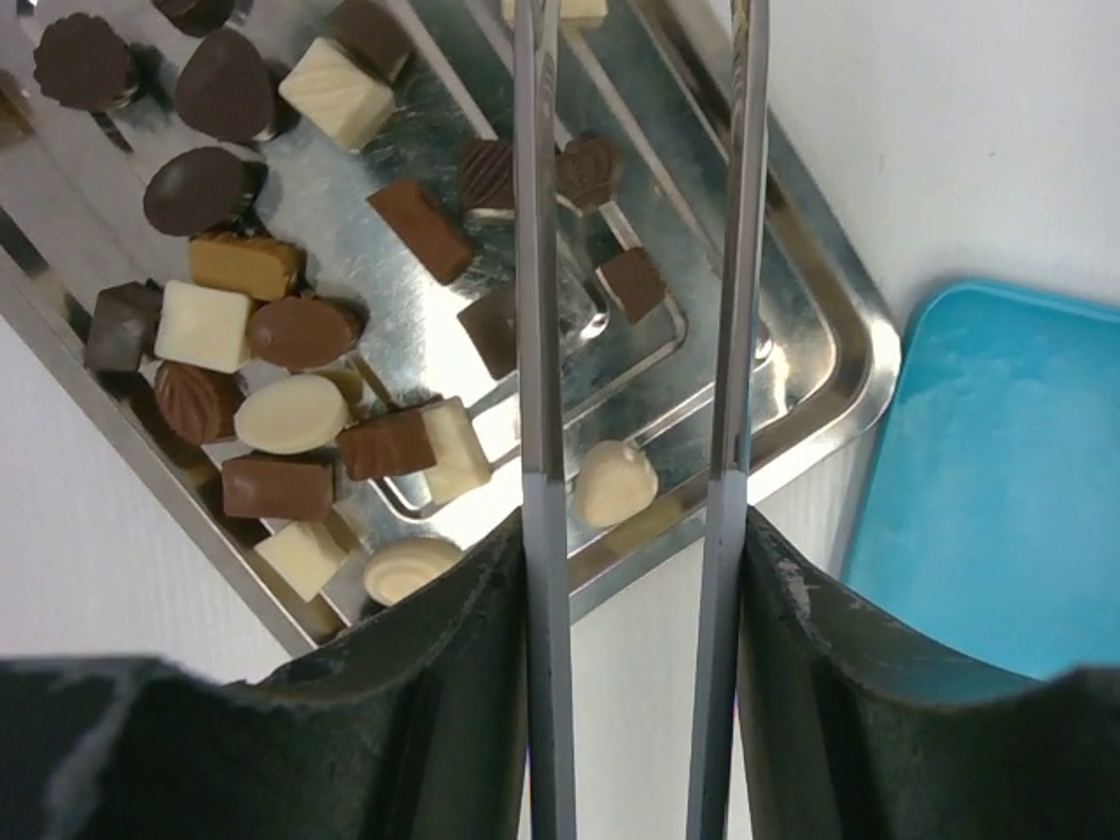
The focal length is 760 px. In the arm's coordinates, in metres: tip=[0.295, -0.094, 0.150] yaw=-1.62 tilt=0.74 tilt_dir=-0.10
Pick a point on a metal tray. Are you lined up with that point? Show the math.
Metal tray: at (23, 191)
Going straight down, the gripper lands at: (623, 419)
Gap right in the image ~ -0.208 m
Gap up in the image ~ 0.085 m
Image right, in the arm's axes = (cos(yaw), sin(yaw)) = (cos(-1.62), sin(-1.62)) = (-0.049, -0.999)
Image up, in the arm's axes = (-sin(yaw), cos(yaw)) = (0.999, -0.049)
Move = gap right * image right + gap up * image up = -0.208 * (-0.049, -0.999) + 0.085 * (0.999, -0.049) = (0.095, 0.204) m
Target = tip + move = (0.295, -0.094) + (0.095, 0.204) = (0.390, 0.110) m
Length of the move = sqrt(0.095**2 + 0.204**2) = 0.225 m
Lined up (within 0.02 m)? 0.225 >= 0.02, so no
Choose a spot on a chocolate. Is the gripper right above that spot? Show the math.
Chocolate: at (434, 240)
Going straight down, the gripper lands at: (623, 419)
Gap right in the image ~ -0.062 m
Gap up in the image ~ 0.065 m
Image right, in the arm's axes = (cos(yaw), sin(yaw)) = (cos(-1.62), sin(-1.62)) = (-0.049, -0.999)
Image up, in the arm's axes = (-sin(yaw), cos(yaw)) = (0.999, -0.049)
Move = gap right * image right + gap up * image up = -0.062 * (-0.049, -0.999) + 0.065 * (0.999, -0.049) = (0.068, 0.059) m
Target = tip + move = (0.295, -0.094) + (0.068, 0.059) = (0.363, -0.035) m
Length of the move = sqrt(0.068**2 + 0.059**2) = 0.090 m
Lined up (within 0.02 m)? 0.090 >= 0.02, so no
